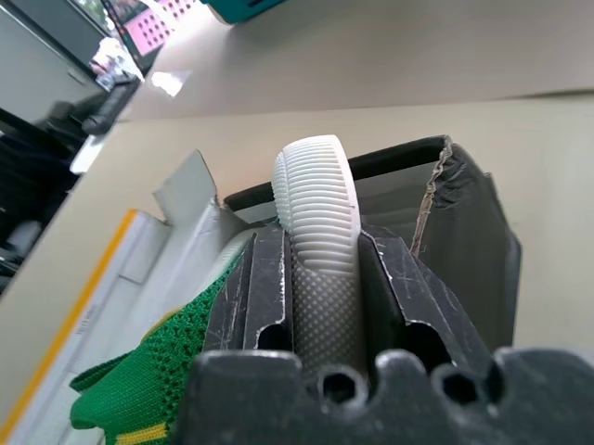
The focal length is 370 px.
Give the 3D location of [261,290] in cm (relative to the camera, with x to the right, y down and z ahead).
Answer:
(-0.6, 1.2, 6.5)

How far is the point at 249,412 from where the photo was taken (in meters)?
0.04

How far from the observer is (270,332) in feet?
0.20

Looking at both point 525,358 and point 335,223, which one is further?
point 335,223

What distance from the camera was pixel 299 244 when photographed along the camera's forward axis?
85mm

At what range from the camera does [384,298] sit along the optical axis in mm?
66

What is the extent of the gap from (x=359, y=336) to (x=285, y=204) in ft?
0.12

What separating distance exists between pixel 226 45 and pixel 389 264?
1.355ft

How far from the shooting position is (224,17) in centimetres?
41.7

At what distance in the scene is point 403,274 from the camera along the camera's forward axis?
0.07 meters

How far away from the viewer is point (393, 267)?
71 millimetres

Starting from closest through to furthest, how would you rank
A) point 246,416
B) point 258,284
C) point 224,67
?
point 246,416, point 258,284, point 224,67

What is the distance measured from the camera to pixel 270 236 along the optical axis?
8.3 centimetres

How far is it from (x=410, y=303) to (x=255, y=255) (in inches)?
1.23

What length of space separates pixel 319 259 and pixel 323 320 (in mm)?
14

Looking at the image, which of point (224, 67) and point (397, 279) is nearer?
point (397, 279)

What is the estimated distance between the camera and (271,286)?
0.07 metres

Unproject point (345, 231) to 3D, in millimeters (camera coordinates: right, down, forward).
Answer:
(12, 2, 86)

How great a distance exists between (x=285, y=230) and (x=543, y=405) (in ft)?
0.19

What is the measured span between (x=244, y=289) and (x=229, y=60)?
0.38 m

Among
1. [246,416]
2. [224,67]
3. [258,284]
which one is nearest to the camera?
[246,416]

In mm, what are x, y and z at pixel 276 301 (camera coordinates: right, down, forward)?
(-3, 14, 63)

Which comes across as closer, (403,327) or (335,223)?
(403,327)
